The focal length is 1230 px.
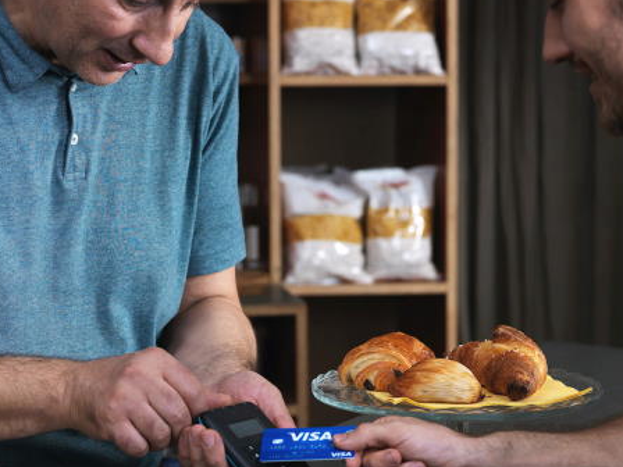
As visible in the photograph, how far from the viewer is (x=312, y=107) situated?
3.70 metres

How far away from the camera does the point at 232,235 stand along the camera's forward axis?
1.62 m

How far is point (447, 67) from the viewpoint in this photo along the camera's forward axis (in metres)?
3.31

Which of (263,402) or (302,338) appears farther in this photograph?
(302,338)

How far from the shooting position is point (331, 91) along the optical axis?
12.1 feet

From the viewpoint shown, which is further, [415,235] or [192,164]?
[415,235]

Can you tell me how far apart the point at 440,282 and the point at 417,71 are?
0.57m

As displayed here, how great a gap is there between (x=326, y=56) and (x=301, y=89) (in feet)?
1.56

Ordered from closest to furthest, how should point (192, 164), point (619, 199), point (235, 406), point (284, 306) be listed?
1. point (235, 406)
2. point (192, 164)
3. point (284, 306)
4. point (619, 199)

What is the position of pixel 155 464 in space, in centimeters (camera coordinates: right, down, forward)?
(-19, 29, 152)

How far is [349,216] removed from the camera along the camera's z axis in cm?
327

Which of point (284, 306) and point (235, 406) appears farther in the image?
point (284, 306)

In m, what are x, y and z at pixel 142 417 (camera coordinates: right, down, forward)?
(-0.17, 0.18, 1.22)

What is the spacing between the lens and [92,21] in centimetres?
131

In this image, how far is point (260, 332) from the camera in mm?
3264

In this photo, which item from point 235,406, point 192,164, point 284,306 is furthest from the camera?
point 284,306

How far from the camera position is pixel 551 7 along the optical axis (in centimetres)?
122

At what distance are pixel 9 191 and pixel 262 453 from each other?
0.46 metres

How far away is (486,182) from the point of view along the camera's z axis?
12.2 feet

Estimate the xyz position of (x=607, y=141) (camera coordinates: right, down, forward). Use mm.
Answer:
(850, -267, 3604)

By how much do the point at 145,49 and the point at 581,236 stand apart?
2653 mm

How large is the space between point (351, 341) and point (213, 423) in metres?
2.61

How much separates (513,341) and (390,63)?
1.92m
